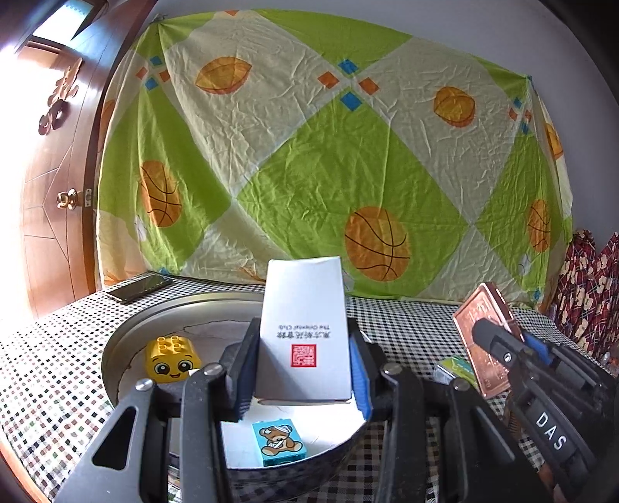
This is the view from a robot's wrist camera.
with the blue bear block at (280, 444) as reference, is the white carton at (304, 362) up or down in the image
up
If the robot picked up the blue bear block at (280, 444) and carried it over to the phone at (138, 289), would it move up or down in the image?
up
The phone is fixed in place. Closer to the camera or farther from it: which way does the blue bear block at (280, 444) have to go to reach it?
farther
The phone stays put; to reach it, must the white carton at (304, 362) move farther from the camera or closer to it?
farther
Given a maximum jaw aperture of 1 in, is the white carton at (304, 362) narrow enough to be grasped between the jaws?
no
